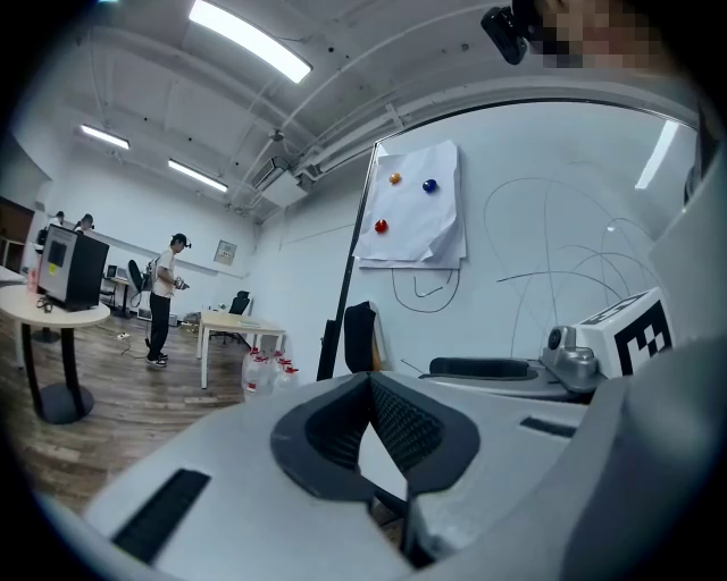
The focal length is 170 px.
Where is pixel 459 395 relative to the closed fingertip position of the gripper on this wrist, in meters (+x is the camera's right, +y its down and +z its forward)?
(0.036, -0.004, -0.045)

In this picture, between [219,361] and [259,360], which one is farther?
[219,361]

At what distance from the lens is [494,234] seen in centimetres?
22.3

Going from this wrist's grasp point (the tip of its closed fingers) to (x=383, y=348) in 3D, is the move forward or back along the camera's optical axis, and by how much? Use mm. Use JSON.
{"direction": "forward", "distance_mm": 178}

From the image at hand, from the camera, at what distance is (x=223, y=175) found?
2.421m

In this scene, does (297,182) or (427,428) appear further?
(297,182)

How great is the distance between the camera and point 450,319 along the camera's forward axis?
9.45 inches

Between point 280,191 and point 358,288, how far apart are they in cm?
306.0

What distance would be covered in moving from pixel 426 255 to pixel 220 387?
8.102 ft

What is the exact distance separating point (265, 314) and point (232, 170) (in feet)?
9.493

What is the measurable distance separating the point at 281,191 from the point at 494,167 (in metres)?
3.148

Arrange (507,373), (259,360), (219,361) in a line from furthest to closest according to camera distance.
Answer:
(219,361), (259,360), (507,373)

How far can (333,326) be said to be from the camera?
1.245ft

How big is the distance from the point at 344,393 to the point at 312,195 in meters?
3.166

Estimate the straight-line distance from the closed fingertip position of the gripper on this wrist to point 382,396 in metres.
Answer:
0.022

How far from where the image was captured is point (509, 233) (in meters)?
0.208

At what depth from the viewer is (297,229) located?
8.708 feet

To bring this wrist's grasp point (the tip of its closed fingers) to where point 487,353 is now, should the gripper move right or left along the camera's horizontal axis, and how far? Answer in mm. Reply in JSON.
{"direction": "right", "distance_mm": 161}

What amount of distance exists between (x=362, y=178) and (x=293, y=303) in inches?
72.96

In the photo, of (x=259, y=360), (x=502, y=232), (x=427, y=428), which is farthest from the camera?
(x=259, y=360)

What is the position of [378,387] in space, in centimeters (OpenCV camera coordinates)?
(0.9, 5.9, 9.4)

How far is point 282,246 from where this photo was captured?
2.858 m

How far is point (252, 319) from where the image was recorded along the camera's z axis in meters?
2.428

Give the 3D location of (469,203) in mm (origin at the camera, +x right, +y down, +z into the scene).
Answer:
(185, -150, 255)

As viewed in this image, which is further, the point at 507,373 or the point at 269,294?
the point at 269,294

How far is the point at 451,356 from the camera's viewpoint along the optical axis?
0.226 m

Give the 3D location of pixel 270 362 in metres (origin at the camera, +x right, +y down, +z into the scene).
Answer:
(-1.020, 0.805, 1.649)
